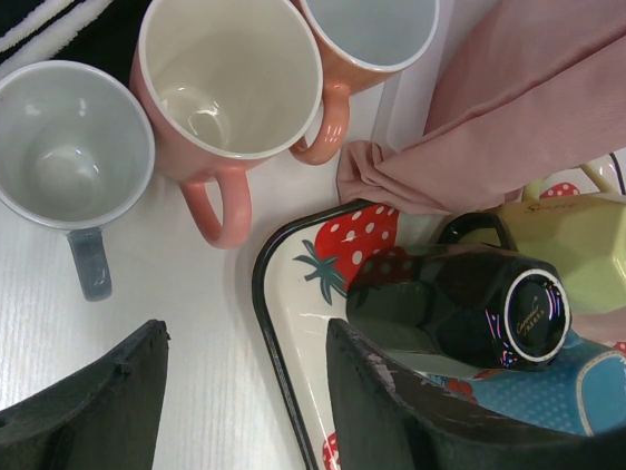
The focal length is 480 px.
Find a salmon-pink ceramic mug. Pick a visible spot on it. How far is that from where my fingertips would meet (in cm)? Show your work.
Where the fingertips would meet: at (245, 329), depth ≈ 14.9 cm
Salmon-pink ceramic mug: at (225, 84), depth ≈ 27.5 cm
Ahead = object depth - fingertip depth = 27.5 - 14.9 = 12.6 cm
Right of the fingertips ≈ -1.3 cm
Down from the fingertips ≈ -12.4 cm
Total distance = √(ahead² + right² + down²) = √(12.6² + (-1.3)² + (-12.4)²) = 17.7 cm
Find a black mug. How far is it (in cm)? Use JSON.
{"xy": [458, 305], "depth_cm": 24.5}
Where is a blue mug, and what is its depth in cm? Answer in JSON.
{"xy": [573, 398], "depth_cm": 26.2}
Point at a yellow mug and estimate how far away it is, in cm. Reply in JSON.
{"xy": [606, 234], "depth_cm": 27.0}
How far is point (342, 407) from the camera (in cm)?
12.0
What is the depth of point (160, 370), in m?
0.136
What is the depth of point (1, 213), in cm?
26.0
